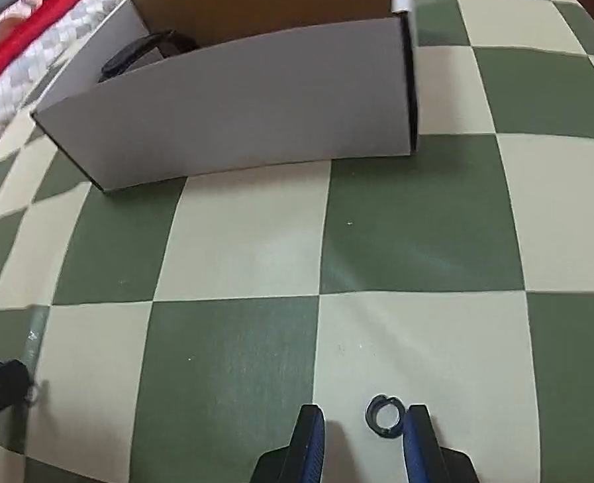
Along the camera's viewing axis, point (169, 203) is 20.3 centimetres out.
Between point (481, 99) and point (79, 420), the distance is 24.7 centimetres.
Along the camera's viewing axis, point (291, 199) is 18.0 centimetres out.
